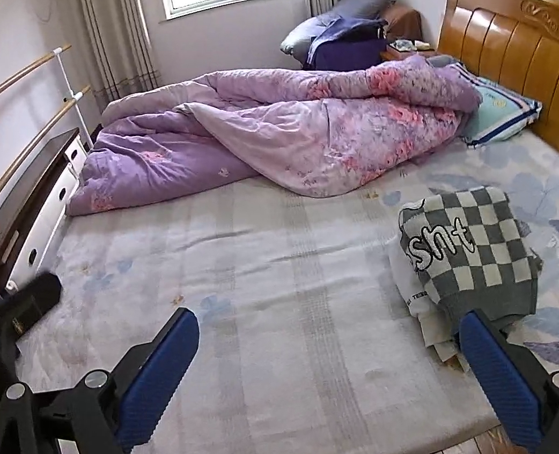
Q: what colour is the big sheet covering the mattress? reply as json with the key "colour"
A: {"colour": "white"}
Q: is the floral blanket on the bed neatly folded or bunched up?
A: bunched up
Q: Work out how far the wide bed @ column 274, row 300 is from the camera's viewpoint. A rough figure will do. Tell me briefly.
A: Depth: 30 inches.
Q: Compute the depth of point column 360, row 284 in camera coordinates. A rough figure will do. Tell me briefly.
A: Depth: 29 inches.
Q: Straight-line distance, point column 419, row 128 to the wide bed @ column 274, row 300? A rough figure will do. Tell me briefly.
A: I'd say 28 inches.
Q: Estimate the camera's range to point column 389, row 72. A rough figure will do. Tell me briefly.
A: Around 40 inches.
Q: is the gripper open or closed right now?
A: it's open
